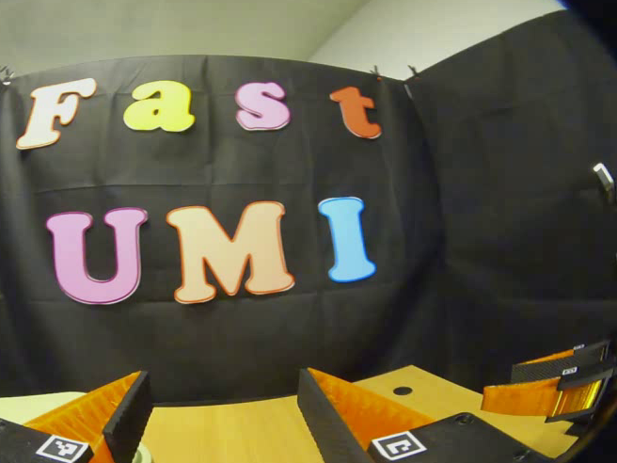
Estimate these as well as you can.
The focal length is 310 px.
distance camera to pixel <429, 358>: 85.6 centimetres
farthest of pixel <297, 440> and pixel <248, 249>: Pixel <248, 249>
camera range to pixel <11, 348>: 43.9 centimetres
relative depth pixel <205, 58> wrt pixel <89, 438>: 81.4 centimetres
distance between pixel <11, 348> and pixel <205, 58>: 126.8 centimetres
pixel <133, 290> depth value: 63.9 centimetres
